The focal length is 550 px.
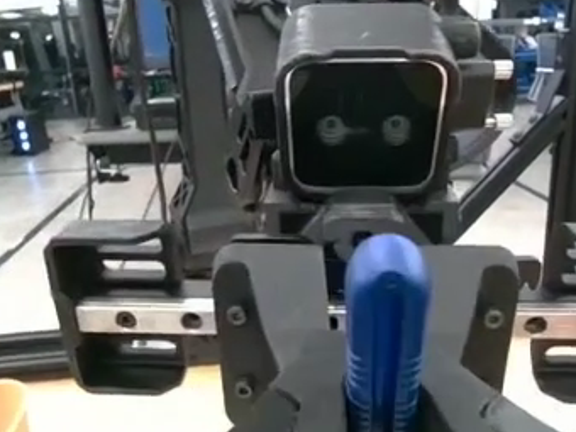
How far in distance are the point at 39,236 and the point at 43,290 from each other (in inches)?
37.24

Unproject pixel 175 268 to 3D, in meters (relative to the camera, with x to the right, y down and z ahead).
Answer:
(-0.034, 0.016, 0.170)

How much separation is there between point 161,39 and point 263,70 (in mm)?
805

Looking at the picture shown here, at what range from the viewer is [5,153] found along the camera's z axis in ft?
19.024

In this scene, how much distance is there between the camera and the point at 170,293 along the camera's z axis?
16.8 centimetres

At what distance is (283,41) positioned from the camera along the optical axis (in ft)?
0.548

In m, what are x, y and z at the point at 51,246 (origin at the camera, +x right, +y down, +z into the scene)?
(-0.068, 0.009, 0.162)

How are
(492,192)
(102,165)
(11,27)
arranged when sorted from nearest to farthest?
1. (492,192)
2. (102,165)
3. (11,27)

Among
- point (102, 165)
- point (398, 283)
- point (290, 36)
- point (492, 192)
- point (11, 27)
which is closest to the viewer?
point (398, 283)

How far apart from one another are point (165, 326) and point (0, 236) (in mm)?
4030

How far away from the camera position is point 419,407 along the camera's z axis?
0.073 meters

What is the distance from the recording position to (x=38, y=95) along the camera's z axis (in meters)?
5.491

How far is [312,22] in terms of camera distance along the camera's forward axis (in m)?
0.161

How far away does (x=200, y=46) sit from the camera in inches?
18.49

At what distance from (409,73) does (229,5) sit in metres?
0.202

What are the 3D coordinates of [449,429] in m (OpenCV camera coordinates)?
(0.019, 0.025, 0.063)

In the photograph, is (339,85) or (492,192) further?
(492,192)

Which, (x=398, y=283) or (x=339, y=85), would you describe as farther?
(x=339, y=85)

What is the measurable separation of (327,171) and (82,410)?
16.00 inches

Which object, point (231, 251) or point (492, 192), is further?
point (492, 192)

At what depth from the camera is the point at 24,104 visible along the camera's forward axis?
5542 mm

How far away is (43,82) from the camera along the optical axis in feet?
17.753

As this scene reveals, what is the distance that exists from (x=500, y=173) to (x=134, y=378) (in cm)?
42.0
